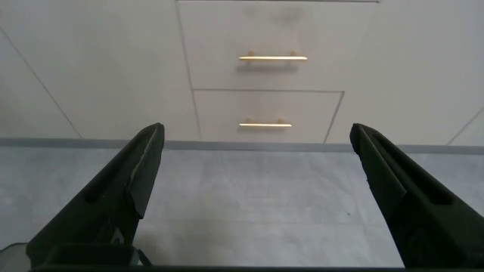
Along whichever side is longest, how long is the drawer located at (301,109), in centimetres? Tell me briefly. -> Approximately 40.7 cm.
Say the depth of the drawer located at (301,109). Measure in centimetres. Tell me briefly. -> It's about 72.5 cm away.
